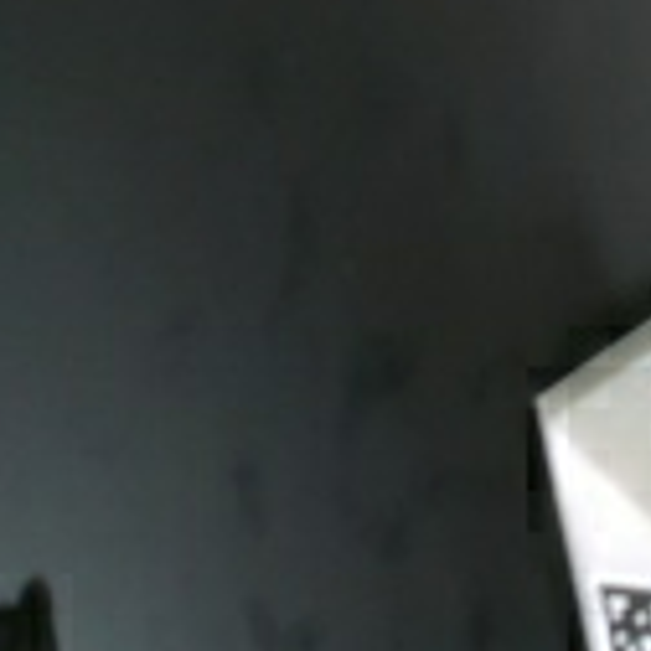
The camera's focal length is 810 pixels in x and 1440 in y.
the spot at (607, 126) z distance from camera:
225 mm
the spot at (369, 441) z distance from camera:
242 mm
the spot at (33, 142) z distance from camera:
220 mm
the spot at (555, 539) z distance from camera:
251 mm
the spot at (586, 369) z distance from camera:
239 mm
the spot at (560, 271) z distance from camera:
234 mm
